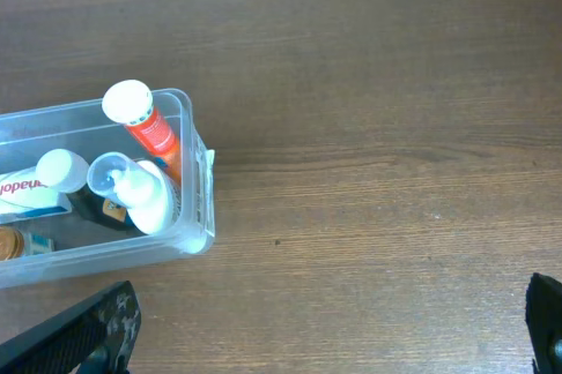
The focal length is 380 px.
The along-axis distance from the fingertips to the container near column 0, row 143 works out to two hundred forty-seven millimetres.
With respect to the gripper tips, the lateral displacement of the container near column 0, row 143 is two hundred ninety-five millimetres to the left.
